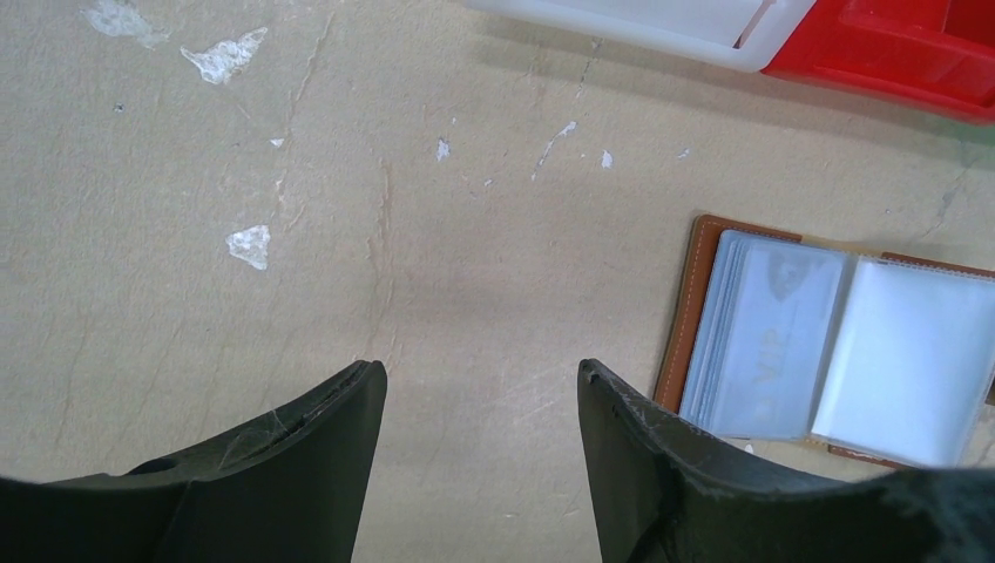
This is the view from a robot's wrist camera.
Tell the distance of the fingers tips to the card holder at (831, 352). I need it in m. About 0.192 m straight-line.
